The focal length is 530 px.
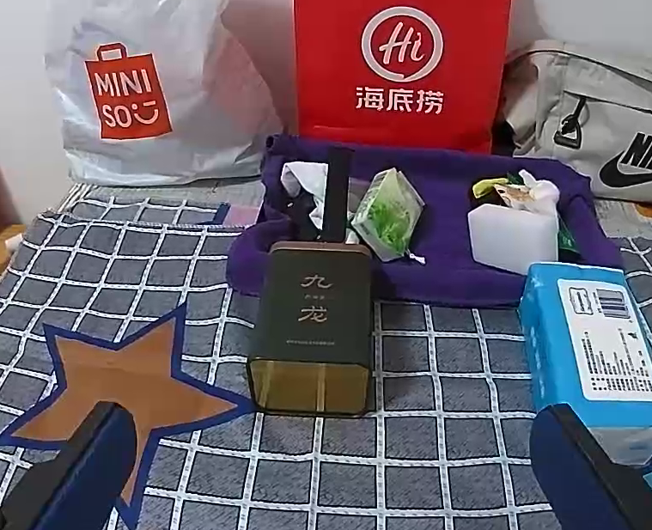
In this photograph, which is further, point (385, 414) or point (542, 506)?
point (385, 414)

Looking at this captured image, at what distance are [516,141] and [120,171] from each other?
1.547 ft

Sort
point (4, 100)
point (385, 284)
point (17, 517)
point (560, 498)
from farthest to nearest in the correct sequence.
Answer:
point (4, 100), point (385, 284), point (560, 498), point (17, 517)

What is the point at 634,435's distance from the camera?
29.2 centimetres

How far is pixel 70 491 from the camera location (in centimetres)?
7.9

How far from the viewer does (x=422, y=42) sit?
1.668 ft

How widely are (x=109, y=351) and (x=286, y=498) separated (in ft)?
0.618

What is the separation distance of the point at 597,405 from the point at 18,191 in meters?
0.889

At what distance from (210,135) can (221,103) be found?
0.126 feet

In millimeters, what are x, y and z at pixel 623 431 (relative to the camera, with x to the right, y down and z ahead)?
(191, 108, 290)

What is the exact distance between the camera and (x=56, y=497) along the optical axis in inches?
2.97

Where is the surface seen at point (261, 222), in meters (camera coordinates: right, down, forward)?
(-0.059, -0.039, 0.483)

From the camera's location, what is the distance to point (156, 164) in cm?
54.3

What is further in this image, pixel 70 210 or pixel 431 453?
pixel 70 210

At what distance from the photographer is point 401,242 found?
47.5cm

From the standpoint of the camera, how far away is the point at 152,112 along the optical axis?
19.24 inches

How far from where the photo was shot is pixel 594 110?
53.2cm

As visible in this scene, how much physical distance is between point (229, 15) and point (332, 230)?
13.77 inches

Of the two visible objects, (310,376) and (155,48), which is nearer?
(310,376)

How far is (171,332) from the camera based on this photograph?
0.416 meters

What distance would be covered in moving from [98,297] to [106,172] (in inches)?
7.27

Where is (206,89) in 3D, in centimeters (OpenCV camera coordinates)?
(-11.5, -16.8, 47.9)

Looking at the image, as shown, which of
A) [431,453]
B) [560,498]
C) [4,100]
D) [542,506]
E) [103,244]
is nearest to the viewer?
[560,498]
